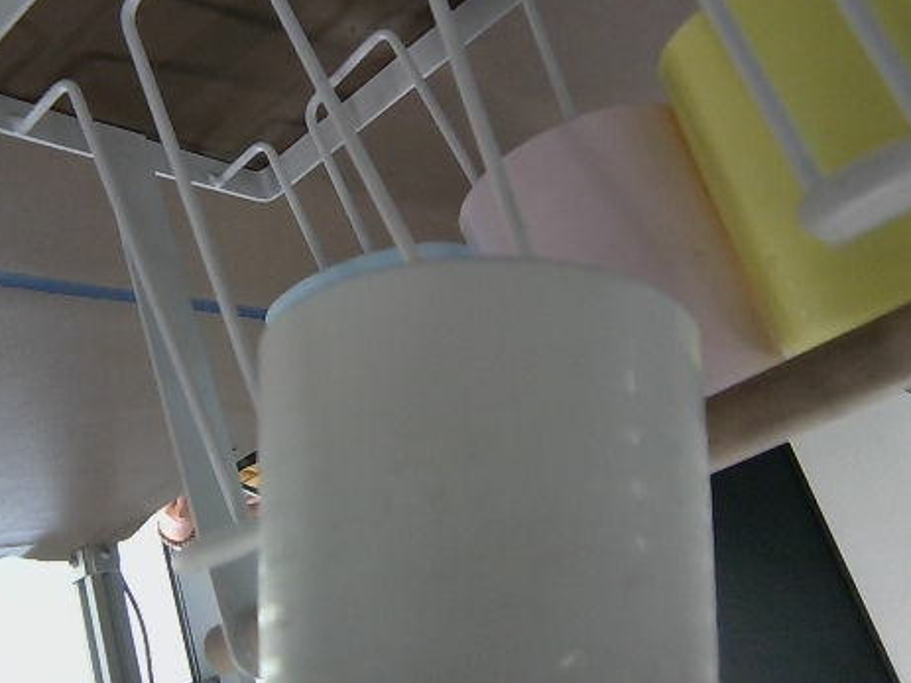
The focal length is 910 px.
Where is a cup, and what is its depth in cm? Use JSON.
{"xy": [475, 493], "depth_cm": 10.0}
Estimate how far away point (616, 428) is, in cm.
10.5
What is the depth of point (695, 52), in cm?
21.4
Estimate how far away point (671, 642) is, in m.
0.10
